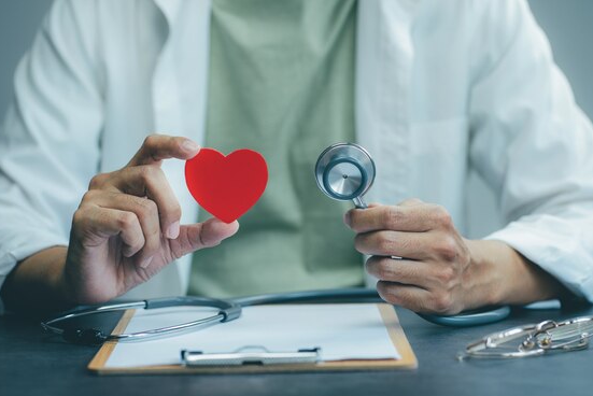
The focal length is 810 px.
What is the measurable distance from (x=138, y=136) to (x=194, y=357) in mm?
957

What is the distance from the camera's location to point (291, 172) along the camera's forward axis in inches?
65.8

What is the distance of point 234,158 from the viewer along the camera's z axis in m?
1.03

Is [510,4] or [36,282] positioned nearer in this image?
[36,282]

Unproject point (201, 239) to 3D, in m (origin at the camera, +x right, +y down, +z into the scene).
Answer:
(-0.13, 0.06, 1.10)

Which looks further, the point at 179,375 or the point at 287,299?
the point at 287,299

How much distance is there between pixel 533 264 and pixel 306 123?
0.62m

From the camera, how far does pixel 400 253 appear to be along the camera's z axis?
1021 mm

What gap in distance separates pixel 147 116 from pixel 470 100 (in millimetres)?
680

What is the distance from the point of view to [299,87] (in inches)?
65.8

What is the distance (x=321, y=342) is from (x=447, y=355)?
0.14 metres

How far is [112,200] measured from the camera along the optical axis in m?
1.04

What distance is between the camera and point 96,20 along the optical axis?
1.72 metres

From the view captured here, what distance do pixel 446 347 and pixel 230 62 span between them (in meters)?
0.96

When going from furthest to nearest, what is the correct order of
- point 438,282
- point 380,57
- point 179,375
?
point 380,57 → point 438,282 → point 179,375

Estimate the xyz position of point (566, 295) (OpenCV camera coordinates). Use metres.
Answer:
(0.42, 0.15, 1.24)

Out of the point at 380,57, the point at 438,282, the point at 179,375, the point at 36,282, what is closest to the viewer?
the point at 179,375

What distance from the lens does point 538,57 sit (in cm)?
161

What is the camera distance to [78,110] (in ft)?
5.43

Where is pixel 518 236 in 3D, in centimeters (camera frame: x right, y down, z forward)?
(34, 6, 125)

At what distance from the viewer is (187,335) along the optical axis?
966 millimetres

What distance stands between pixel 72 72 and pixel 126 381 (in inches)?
40.8
